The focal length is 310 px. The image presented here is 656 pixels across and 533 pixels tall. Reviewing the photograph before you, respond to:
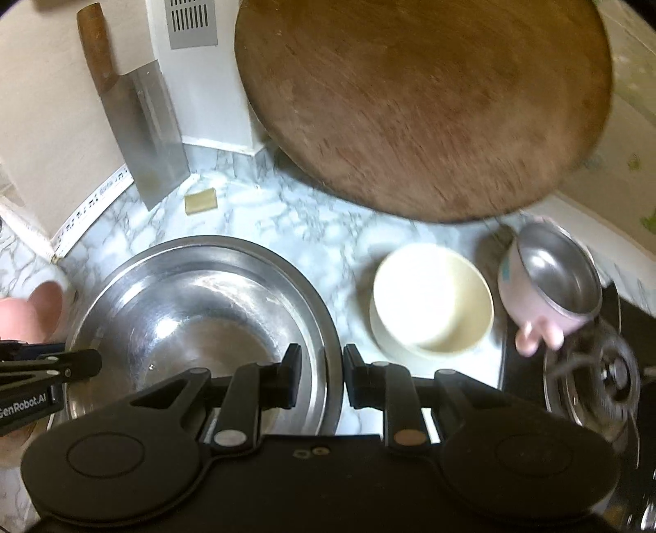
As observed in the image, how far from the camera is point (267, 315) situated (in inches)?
7.37

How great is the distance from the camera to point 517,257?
26.2 cm

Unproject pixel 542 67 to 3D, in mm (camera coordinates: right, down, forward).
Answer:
(198, -191, 169)

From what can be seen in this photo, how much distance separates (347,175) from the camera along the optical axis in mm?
361

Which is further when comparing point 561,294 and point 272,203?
point 272,203

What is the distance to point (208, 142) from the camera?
392 mm

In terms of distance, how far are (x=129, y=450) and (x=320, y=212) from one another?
372 millimetres

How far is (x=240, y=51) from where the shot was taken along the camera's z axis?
9.70 inches

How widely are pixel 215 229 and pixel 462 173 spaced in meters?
0.308

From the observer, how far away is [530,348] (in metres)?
0.239

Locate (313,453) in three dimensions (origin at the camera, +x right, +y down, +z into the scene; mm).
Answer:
(-2, 35, 54)

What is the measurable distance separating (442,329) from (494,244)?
0.561ft

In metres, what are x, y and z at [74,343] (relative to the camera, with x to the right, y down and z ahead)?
(-0.157, 0.041, 0.142)

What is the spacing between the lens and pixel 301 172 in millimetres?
443

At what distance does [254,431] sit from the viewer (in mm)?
60

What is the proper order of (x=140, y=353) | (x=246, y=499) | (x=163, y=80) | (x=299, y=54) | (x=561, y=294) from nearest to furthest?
(x=246, y=499) < (x=140, y=353) < (x=299, y=54) < (x=561, y=294) < (x=163, y=80)

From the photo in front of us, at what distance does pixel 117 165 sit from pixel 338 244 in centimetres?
32.3

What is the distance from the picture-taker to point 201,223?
37.9 cm

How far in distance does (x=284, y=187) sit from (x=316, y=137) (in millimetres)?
113

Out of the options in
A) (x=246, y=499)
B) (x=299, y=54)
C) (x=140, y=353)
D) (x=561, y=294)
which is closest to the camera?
(x=246, y=499)

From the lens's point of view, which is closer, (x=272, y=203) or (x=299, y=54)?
(x=299, y=54)

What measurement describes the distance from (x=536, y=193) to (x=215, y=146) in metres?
0.427

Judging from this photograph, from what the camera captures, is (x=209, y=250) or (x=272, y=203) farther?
(x=272, y=203)
